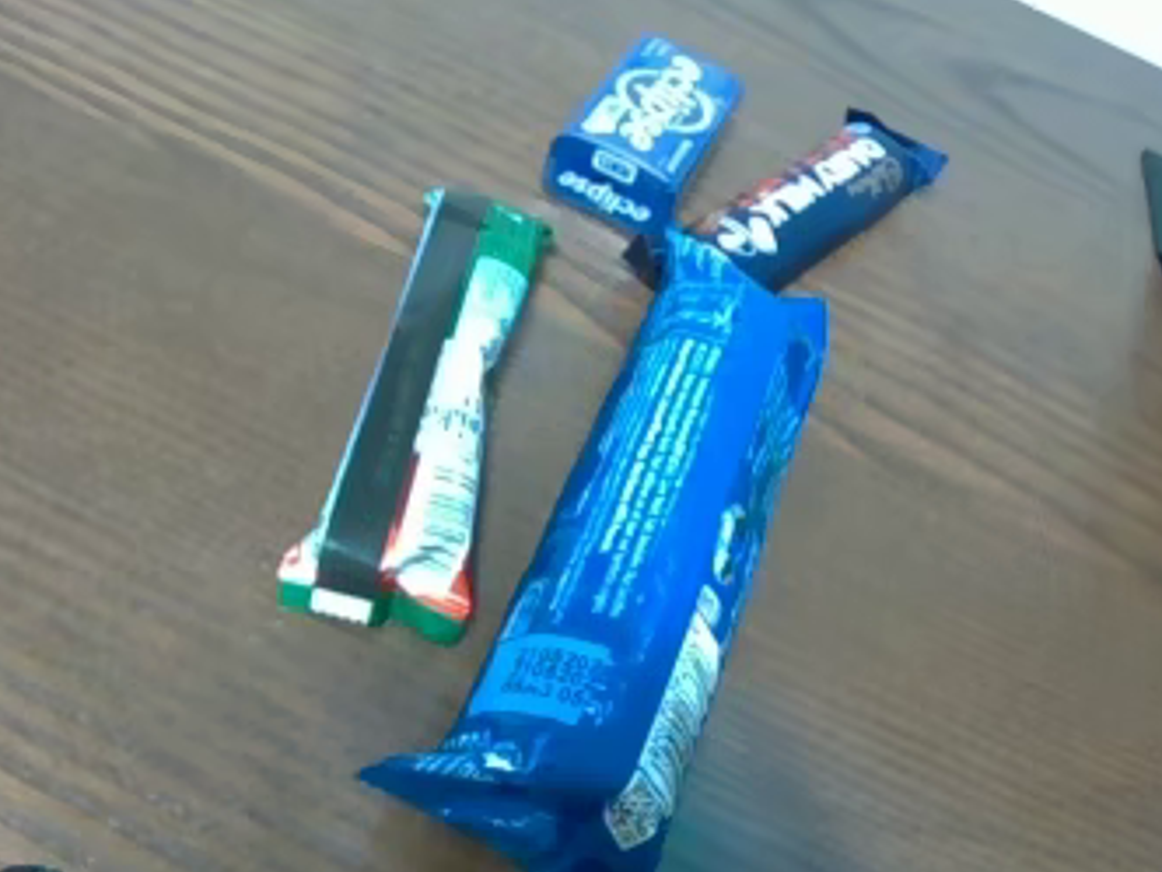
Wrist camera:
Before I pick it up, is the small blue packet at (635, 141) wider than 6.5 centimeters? No
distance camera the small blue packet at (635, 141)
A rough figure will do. 0.33 meters or so.
